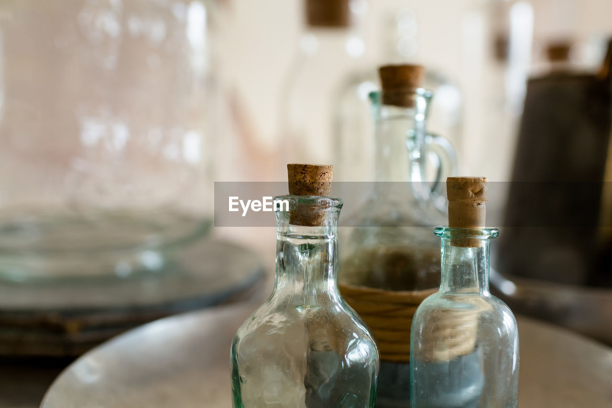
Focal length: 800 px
1. The cork stopper at (467, 204) length? Use centimeters.
I'd put the cork stopper at (467, 204) at 3.3 centimetres.
2. Determine the physical width of the cork stopper at (467, 204). Use centimeters.
I'd say 1.7 centimetres.
3. the jug handle or the bottle neck at (307, 250) nearer to camera
Pretty sure it's the bottle neck.
4. How far should the jaws open to grab the bottle neck at (307, 250)? Use centimeters.
Approximately 2.9 centimetres.
5. closest to cam between the corked glass jug at (398, 226) and the bottle shoulder at (305, 322)?
The bottle shoulder is the nearer one.
